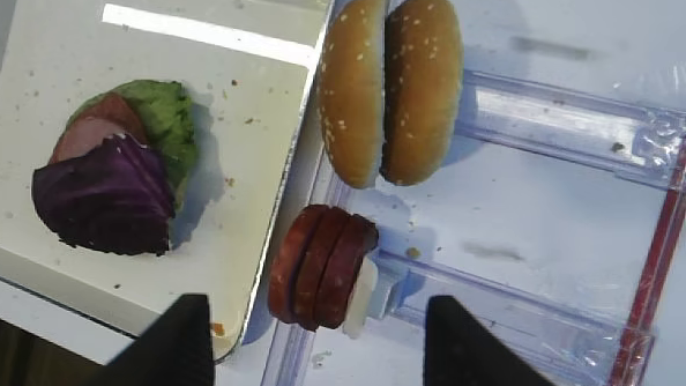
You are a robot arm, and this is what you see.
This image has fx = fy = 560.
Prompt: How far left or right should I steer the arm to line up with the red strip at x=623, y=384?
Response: From here, 15.2 centimetres right.

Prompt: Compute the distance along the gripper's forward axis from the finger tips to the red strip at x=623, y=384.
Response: Still 12.7 centimetres.

